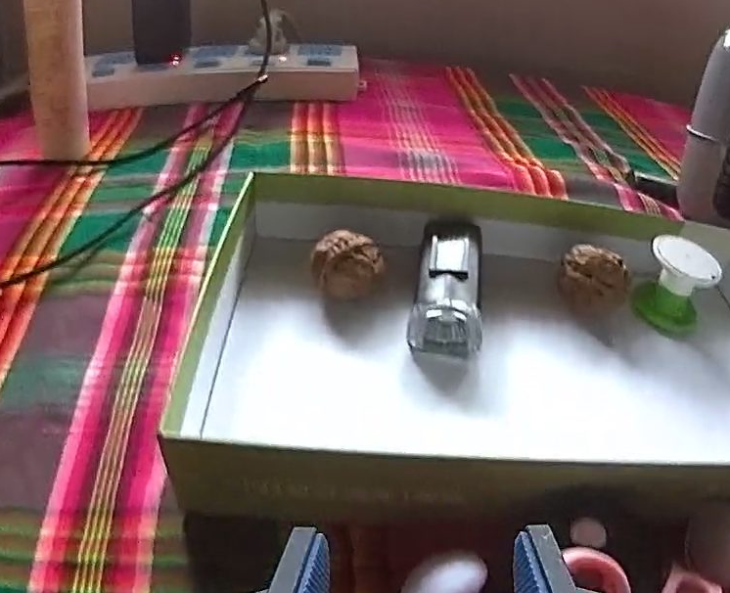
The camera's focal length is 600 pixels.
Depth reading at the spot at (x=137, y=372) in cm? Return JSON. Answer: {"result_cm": 20.8}
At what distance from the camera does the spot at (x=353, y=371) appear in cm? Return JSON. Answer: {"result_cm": 21.2}
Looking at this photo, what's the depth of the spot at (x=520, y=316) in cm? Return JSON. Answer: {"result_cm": 24.2}
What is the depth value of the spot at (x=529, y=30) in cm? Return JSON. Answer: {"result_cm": 56.5}
